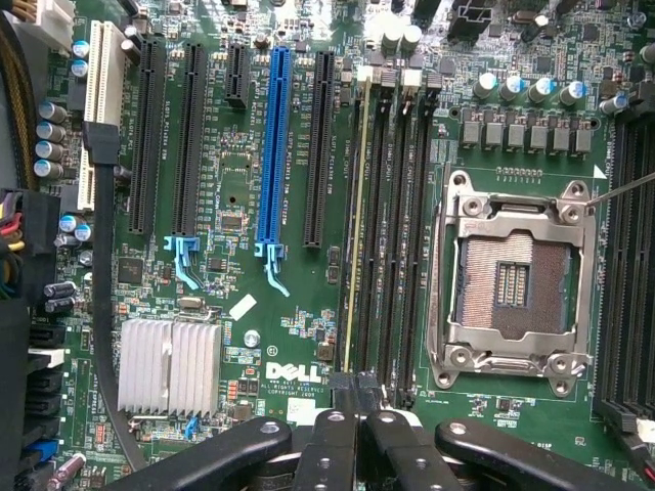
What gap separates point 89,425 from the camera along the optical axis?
19.4 centimetres

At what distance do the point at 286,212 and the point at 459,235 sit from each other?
0.267ft

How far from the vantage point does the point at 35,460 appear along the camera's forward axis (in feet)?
0.60

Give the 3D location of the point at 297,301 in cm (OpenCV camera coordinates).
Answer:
(-1.4, 2.4, 19.2)

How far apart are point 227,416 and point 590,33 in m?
0.25

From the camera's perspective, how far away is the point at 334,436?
98mm

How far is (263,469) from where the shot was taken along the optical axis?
0.09m

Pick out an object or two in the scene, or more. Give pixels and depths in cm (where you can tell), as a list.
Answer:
- ram [355, 224]
- green motherboard [225, 183]: 19.3 cm

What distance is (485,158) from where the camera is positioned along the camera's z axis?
191mm

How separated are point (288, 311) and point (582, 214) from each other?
14.4 cm

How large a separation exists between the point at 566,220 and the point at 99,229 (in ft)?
0.70

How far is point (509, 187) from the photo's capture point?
0.626 ft

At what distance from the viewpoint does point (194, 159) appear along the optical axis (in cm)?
18.7

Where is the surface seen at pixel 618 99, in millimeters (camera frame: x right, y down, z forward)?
(134, -69, 182)

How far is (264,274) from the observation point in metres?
0.19
